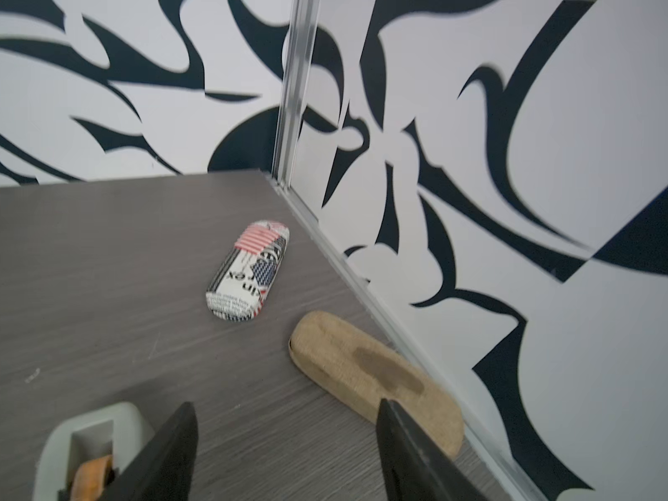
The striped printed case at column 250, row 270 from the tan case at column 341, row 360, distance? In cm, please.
12.8 centimetres
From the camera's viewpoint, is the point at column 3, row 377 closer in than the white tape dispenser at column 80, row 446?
no
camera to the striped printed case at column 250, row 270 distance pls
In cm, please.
29.8 centimetres
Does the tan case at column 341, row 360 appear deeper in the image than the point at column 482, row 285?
no
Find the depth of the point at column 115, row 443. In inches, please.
6.0 inches
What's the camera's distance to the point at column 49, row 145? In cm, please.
35.8 centimetres
